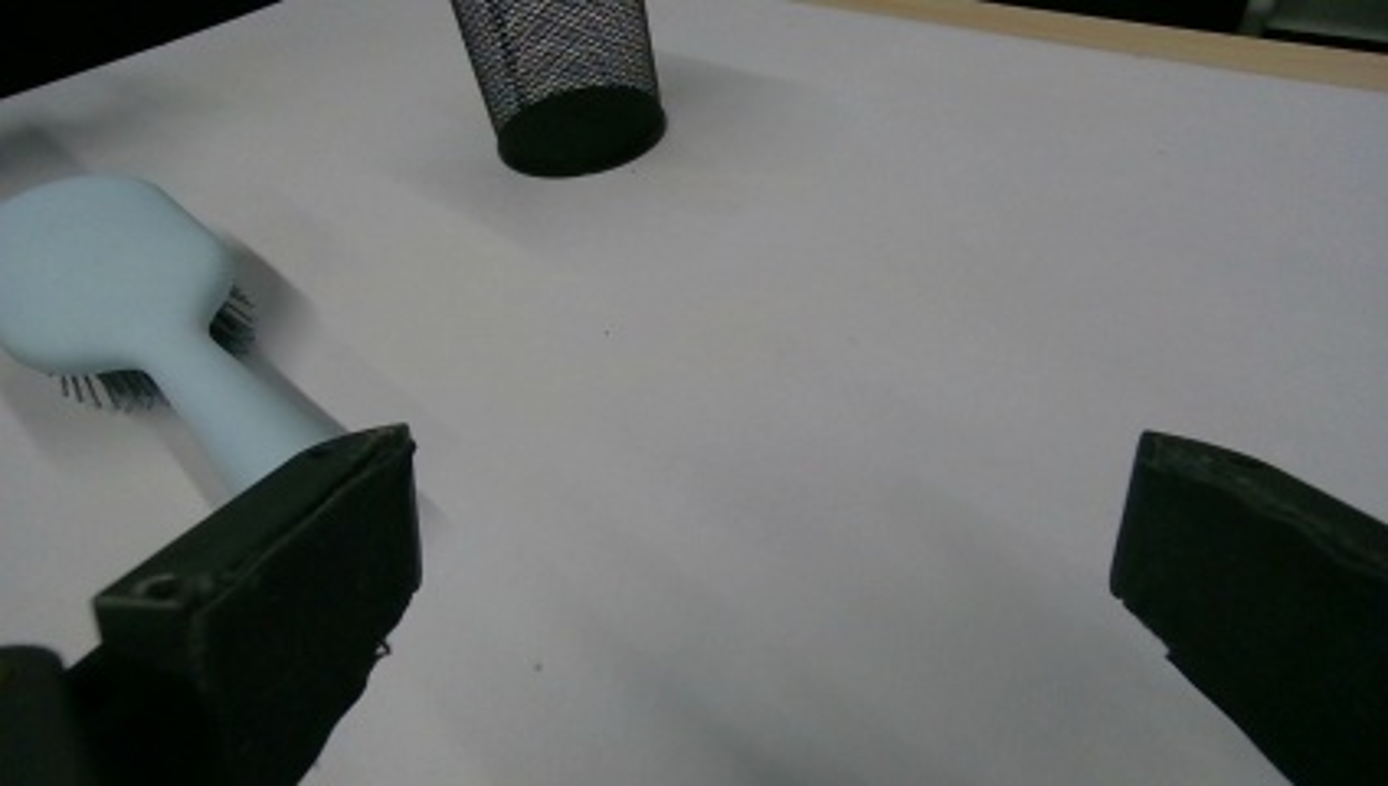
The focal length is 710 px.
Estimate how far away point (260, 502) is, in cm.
7.0
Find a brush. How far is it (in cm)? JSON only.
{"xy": [155, 329], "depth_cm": 22.5}
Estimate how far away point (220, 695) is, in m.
0.057
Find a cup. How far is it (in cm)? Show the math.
Position in the image: (564, 73)
Endpoints: (479, 88), (656, 88)
Size in the image = 656 - 479 = 177 px
Real size ≈ 7.7 cm
Depth = focal length · real size / size in the image = 710 · 7.7 / 177 = 30.9 cm
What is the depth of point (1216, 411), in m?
0.189
